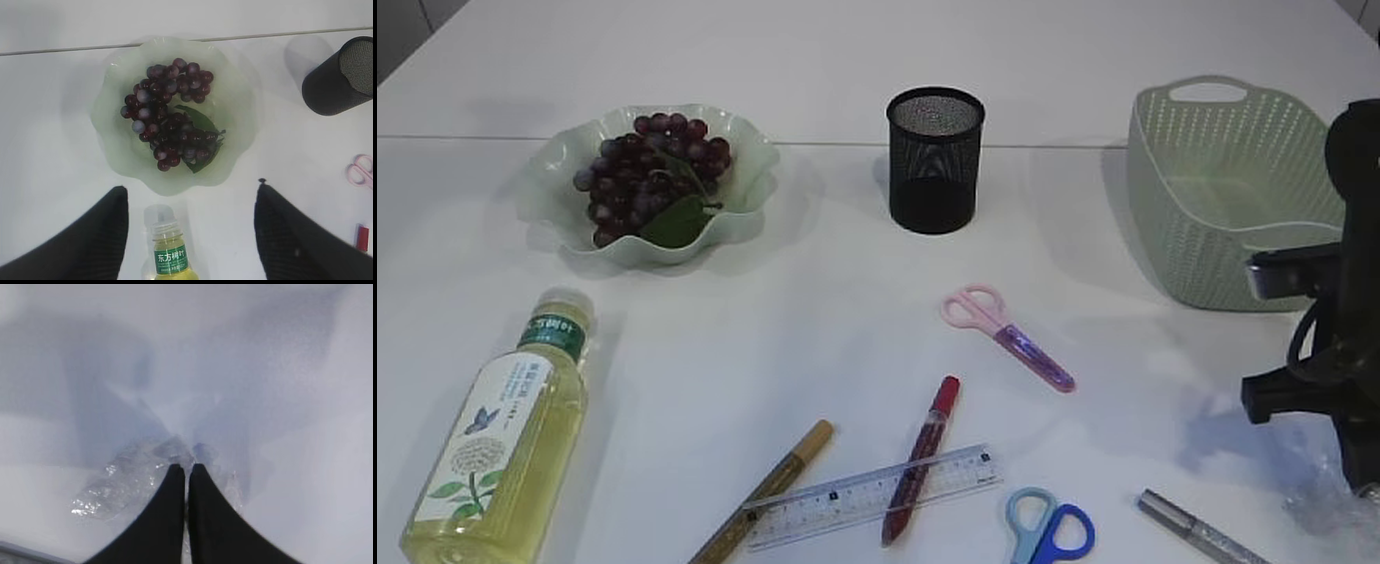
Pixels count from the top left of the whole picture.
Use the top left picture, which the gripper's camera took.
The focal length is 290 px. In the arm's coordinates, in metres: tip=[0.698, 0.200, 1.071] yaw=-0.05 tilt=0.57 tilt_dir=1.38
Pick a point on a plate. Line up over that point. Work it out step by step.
Plate: at (239, 87)
Going straight down, the gripper lands at: (171, 194)
Gap right in the picture ≈ 0.094 m
Gap up in the picture ≈ 0.149 m
Picture right, in the arm's axes = (cos(yaw), sin(yaw)) = (cos(-0.05), sin(-0.05)) = (0.999, -0.050)
Picture up, in the arm's axes = (-sin(yaw), cos(yaw)) = (0.050, 0.999)
Move = gap right * picture right + gap up * picture up = 0.094 * (0.999, -0.050) + 0.149 * (0.050, 0.999) = (0.101, 0.144) m
Target = tip + move = (0.698, 0.200) + (0.101, 0.144) = (0.799, 0.344) m
Length of the move = sqrt(0.101^2 + 0.144^2) = 0.176 m
Lined up before moving (within 0.02 m)? 0.176 >= 0.02, so no
